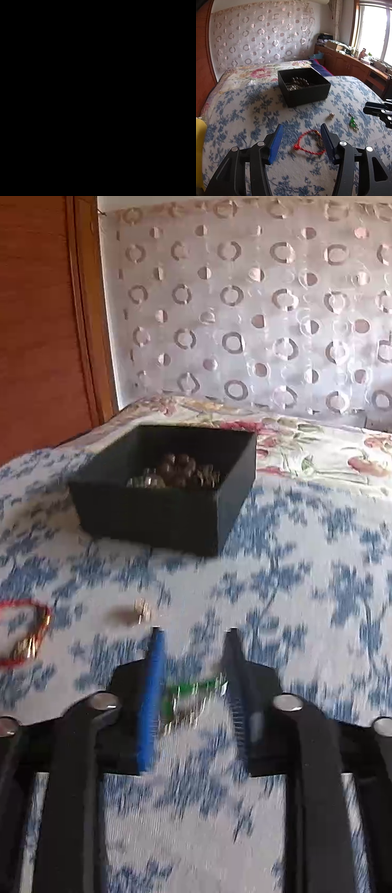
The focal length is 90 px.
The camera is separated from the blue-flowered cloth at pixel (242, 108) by 239 millimetres.
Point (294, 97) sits 227 millimetres from the camera.
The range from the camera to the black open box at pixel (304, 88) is 220 millimetres.
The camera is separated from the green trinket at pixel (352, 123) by 204 millimetres.
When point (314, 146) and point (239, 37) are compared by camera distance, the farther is point (239, 37).
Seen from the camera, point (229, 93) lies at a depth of 293 millimetres.
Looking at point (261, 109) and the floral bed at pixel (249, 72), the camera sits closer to point (261, 109).
